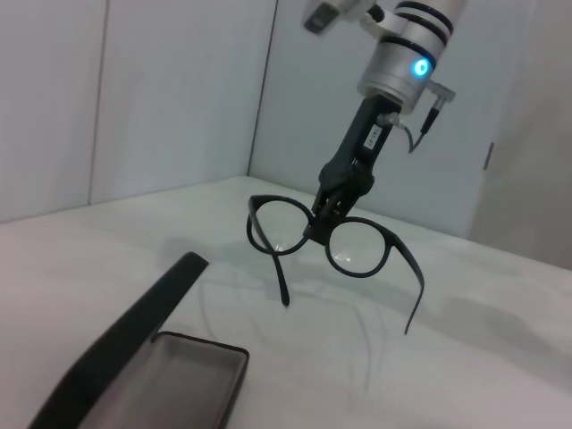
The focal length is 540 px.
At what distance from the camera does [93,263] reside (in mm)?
508

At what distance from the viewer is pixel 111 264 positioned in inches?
20.15

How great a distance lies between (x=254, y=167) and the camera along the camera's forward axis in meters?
1.01

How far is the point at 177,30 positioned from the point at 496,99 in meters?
0.47

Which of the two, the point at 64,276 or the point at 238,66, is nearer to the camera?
the point at 64,276

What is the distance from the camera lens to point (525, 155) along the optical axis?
853 millimetres

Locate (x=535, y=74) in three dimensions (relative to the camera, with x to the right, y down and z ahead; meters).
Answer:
(0.380, -0.213, 0.819)

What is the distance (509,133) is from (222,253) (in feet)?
1.69

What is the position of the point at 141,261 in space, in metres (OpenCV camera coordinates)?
(-0.136, 0.043, 0.535)

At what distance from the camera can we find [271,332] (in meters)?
0.45

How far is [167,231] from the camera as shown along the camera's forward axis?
0.63m

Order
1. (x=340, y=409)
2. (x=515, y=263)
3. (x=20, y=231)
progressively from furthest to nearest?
(x=515, y=263) → (x=20, y=231) → (x=340, y=409)

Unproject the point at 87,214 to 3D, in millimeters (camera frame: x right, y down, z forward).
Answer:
(-222, -3, 629)

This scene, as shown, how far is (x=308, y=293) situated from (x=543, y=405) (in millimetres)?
221

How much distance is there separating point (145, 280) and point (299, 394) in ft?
0.64

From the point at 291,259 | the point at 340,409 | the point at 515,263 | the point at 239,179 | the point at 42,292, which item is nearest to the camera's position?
the point at 340,409

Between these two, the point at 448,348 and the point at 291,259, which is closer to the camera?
the point at 448,348

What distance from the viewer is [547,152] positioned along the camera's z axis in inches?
33.24

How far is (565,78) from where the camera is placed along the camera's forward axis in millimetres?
814

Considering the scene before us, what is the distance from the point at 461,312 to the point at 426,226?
342mm

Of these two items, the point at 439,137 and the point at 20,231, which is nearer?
the point at 20,231

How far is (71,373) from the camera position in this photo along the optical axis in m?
0.21

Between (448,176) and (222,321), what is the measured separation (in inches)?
21.71
